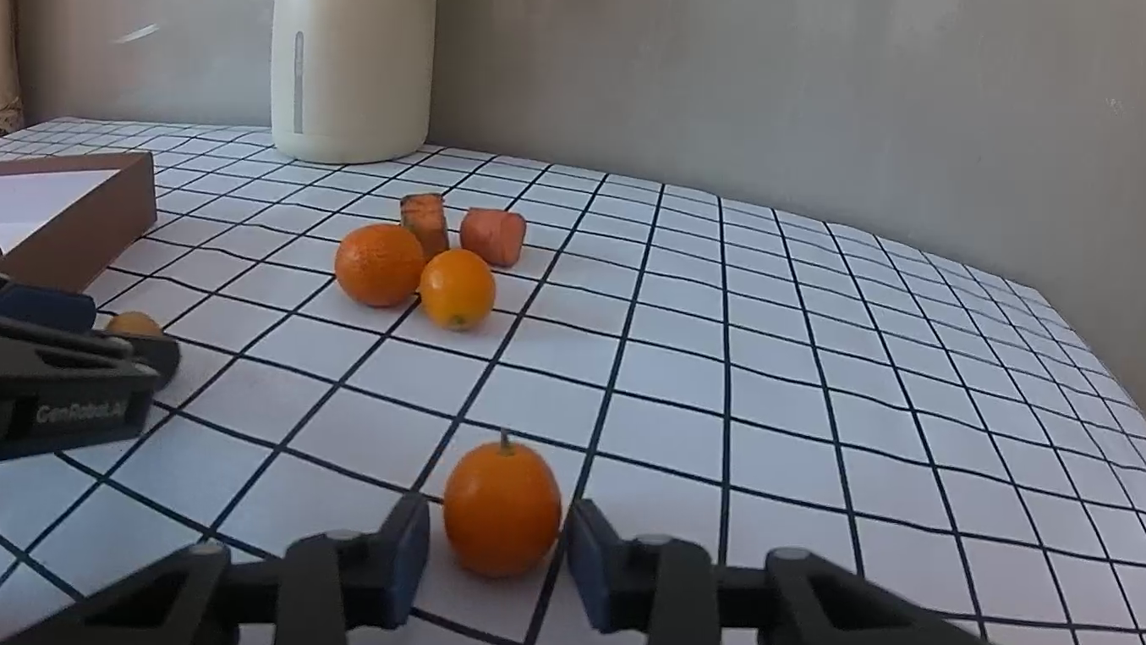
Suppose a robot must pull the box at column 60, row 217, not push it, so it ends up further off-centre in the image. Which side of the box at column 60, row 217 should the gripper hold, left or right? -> Left
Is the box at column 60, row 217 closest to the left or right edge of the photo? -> Left
